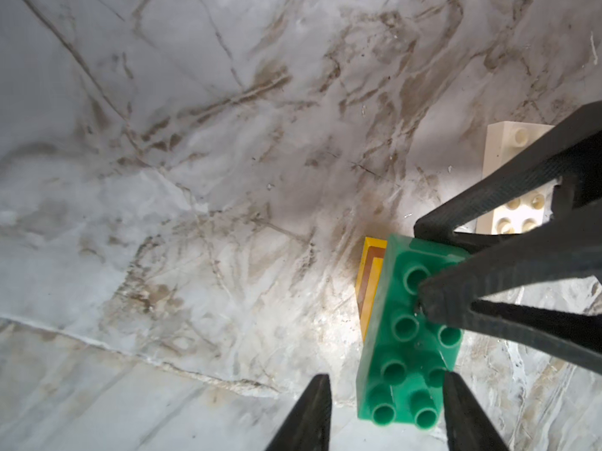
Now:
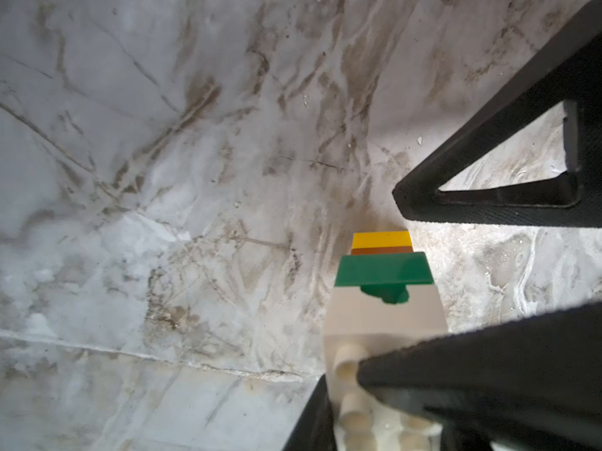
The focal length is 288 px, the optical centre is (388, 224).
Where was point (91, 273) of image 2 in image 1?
[69, 227]
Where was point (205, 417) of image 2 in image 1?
[140, 436]
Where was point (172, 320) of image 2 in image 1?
[148, 301]
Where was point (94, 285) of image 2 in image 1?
[67, 242]
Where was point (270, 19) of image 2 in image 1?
[352, 38]
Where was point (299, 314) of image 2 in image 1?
[297, 316]
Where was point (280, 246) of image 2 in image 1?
[300, 238]
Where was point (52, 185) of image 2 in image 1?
[70, 119]
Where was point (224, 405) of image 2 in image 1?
[171, 421]
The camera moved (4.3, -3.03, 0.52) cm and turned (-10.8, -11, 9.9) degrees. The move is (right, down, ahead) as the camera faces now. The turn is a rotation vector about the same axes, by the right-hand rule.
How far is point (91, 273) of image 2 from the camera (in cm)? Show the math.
In image 1: (69, 227)
Lens distortion: small
Without the rotation = (69, 227) rotated by (10.8, 11, -9.9) degrees = (172, 218)
Disparity in x = 172 - 91 = 81 px
Pixels from centre = 172 - 388 = -216 px
Depth = (focal length * move right - pixels from centre * move ahead) / disparity = (288 * 4.3 - (-216) * 0.52) / 81 = (1238.4 - (-112.32)) / 81 = 1350.72 / 81 = 16.7 cm
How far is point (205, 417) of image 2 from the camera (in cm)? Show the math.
In image 1: (140, 436)
Lens distortion: small, but non-square pixels can throw off triangulation
Depth ≈ 21.3 cm
